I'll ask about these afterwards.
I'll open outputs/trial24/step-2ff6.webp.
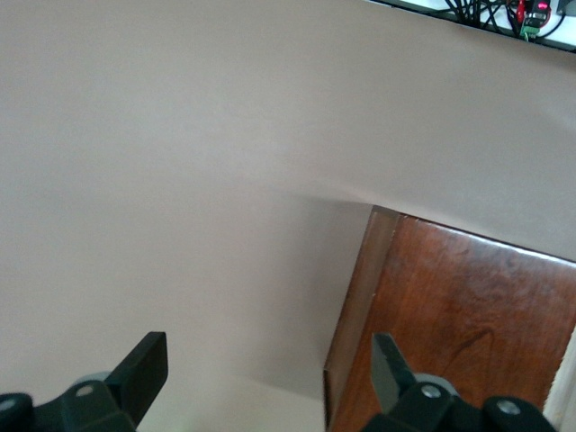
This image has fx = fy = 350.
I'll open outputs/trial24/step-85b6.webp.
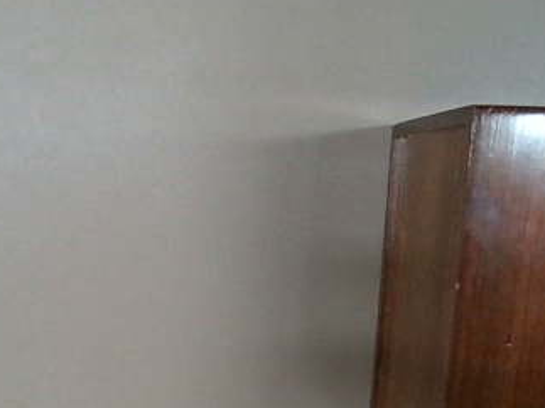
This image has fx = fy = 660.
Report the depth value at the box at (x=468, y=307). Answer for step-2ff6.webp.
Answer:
44.9 cm.
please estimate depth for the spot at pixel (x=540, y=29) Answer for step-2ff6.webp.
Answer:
61.0 cm.
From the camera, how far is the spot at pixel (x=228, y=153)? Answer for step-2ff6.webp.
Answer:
66.9 cm.
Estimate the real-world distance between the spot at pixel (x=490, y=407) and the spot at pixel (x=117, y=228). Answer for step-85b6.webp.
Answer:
36.8 cm.
